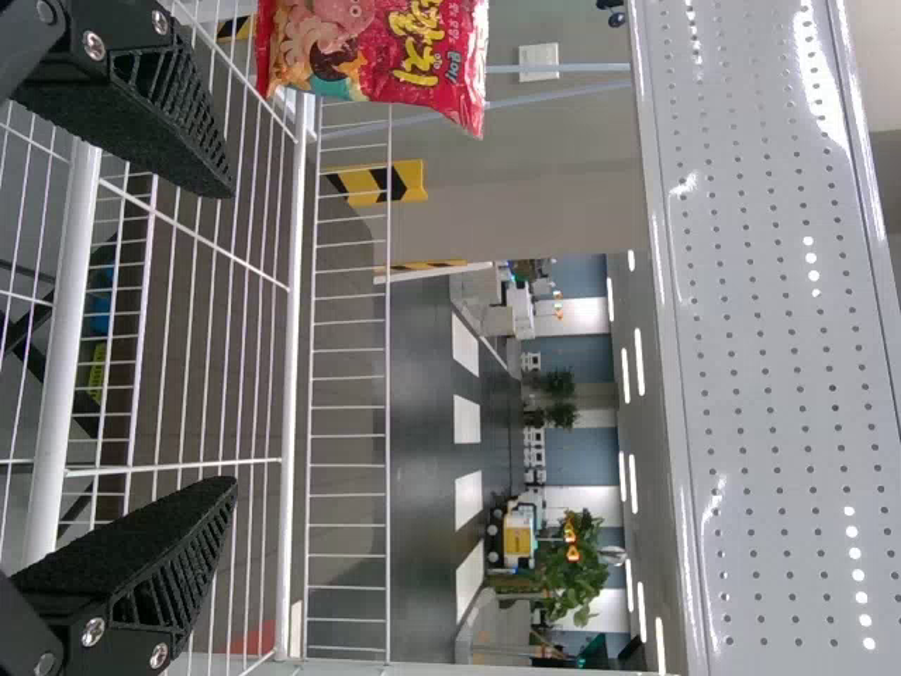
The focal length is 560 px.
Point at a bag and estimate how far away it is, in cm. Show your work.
Pixel: (380, 49)
Opposite edges: (256, 69), (486, 69)
Apparent size = 486 - 256 = 230 px
Physical size ≈ 22.2 cm
Depth = focal length × physical size / apparent size = 560 × 22.2 / 230 = 54.1 cm
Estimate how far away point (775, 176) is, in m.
0.49
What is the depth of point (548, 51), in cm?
167.6
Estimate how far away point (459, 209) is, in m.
1.80
